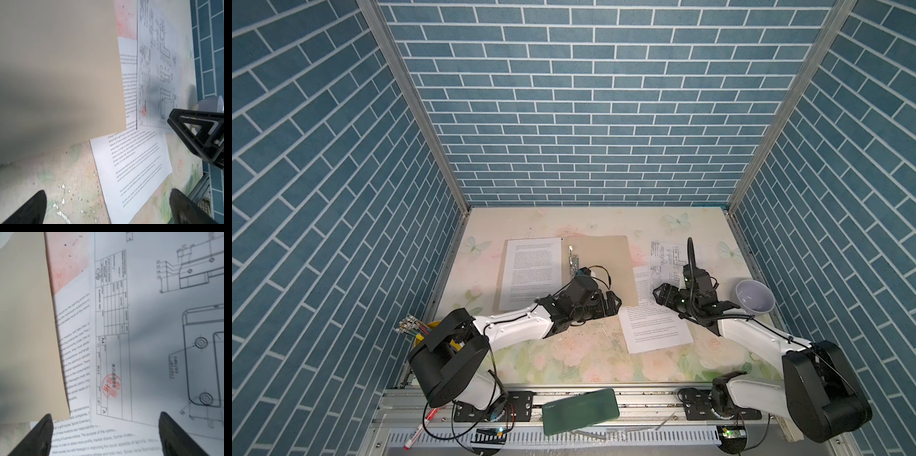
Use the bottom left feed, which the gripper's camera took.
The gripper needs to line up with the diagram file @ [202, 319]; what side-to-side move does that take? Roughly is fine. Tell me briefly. 82 mm right, roughly.
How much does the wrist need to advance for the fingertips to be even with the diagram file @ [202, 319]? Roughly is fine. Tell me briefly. Estimated 45 mm.
